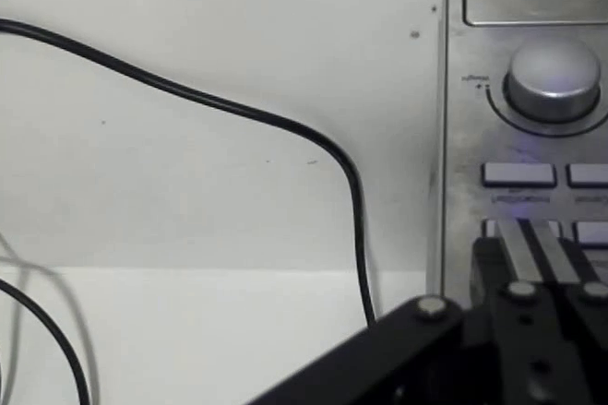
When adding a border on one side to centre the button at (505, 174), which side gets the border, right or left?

right

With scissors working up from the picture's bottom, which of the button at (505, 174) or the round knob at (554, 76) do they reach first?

the button

